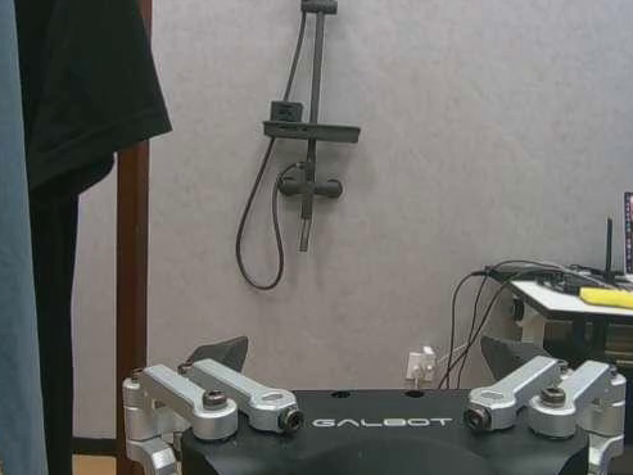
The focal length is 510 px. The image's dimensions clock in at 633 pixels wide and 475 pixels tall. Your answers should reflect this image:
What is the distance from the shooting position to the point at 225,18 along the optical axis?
1.520m

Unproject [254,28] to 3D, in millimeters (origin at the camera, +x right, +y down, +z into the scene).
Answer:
(-184, -628, 1519)

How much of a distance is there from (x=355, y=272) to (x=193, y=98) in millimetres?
733

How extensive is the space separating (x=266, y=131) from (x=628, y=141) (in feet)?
3.600

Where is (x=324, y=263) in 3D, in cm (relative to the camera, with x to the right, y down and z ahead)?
(2.6, 8.3, 159.7)

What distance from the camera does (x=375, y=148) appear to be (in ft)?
5.062

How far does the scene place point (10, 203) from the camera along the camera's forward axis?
0.297m

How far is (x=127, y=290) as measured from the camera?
2.711ft

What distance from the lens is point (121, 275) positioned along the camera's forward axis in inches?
32.38

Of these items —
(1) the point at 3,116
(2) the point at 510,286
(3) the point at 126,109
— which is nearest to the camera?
(1) the point at 3,116

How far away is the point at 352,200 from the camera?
1.567 m

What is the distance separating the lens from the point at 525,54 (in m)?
1.479

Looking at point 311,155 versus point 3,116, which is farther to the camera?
point 311,155

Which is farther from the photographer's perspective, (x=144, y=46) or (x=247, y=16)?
(x=247, y=16)

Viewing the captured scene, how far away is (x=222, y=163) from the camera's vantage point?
1.575 metres

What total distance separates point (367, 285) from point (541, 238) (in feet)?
1.842

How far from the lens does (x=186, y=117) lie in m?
1.564

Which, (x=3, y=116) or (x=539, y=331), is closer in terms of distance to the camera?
(x=3, y=116)

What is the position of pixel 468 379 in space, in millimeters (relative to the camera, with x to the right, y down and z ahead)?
(481, 450, 1585)

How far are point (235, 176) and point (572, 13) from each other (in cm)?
112.5

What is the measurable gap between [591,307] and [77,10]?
1103mm

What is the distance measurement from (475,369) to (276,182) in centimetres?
85.1

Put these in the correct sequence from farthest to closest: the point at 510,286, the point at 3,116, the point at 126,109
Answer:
1. the point at 510,286
2. the point at 126,109
3. the point at 3,116
